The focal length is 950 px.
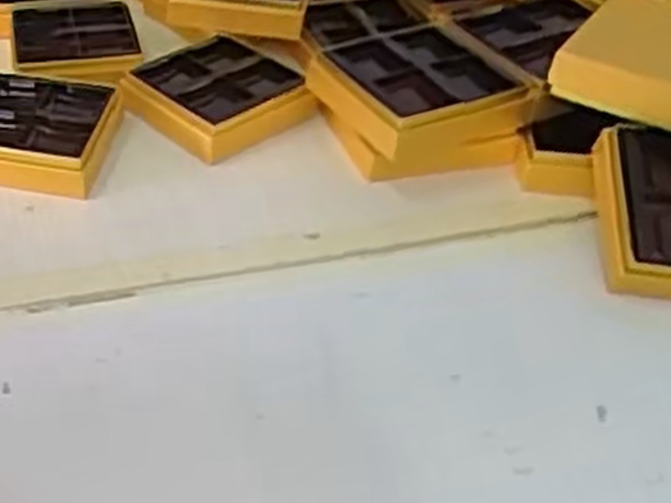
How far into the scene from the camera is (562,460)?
50.4 cm

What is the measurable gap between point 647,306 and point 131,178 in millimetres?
307

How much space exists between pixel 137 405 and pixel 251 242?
0.154 m

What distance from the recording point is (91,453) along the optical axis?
442 mm

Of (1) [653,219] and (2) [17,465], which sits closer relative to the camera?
(2) [17,465]

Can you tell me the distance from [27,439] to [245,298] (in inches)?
6.17

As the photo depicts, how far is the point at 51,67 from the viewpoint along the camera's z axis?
667 millimetres

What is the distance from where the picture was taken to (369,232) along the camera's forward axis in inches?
24.08

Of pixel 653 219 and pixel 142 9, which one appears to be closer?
pixel 653 219

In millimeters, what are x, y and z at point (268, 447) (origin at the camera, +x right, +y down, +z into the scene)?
(-34, 94, 469)

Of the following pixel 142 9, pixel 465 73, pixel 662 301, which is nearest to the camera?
pixel 662 301

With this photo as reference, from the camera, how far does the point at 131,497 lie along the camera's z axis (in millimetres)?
429

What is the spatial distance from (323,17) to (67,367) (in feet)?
1.379

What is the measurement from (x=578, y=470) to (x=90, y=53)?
0.437 metres

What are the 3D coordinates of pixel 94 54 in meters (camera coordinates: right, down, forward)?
(-0.182, -0.152, 0.710)

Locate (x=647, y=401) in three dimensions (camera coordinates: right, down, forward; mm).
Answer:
(145, 75, 547)

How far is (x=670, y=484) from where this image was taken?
0.506 m

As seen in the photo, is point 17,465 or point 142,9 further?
point 142,9

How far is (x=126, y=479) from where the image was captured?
435 mm

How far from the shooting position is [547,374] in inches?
21.38

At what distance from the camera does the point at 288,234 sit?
60.3 cm

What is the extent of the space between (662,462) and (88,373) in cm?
27.4

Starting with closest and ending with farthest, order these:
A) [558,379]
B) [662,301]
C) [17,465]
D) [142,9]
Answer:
[17,465], [558,379], [662,301], [142,9]
